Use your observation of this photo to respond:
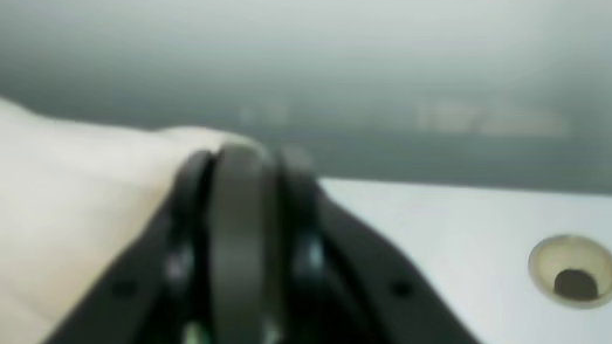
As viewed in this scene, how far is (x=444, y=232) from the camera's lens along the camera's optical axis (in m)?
0.519

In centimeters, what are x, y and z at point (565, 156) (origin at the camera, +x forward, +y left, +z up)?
(62.7, -24.4, 1.3)

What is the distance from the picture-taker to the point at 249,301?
92mm

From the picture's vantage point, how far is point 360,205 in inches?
21.37

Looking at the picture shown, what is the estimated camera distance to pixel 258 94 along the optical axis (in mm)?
621

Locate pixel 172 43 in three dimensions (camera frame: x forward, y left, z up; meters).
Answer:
(0.591, 0.123, 0.116)

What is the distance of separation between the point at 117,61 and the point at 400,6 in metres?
0.268

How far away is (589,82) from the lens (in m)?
0.567

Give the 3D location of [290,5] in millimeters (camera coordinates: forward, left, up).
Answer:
(549, 14, 137)

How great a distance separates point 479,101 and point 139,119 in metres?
0.334

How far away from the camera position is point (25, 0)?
0.578 metres

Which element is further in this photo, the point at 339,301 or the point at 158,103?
the point at 158,103

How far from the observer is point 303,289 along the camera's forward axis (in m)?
0.094

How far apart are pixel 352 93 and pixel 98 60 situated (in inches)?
9.60

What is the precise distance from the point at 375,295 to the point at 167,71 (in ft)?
1.849

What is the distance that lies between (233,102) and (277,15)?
0.108m

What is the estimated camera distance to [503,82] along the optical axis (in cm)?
58.0

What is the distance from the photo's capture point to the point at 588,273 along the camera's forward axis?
0.486 metres

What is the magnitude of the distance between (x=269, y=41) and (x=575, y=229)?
0.975 feet

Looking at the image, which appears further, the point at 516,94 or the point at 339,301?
the point at 516,94
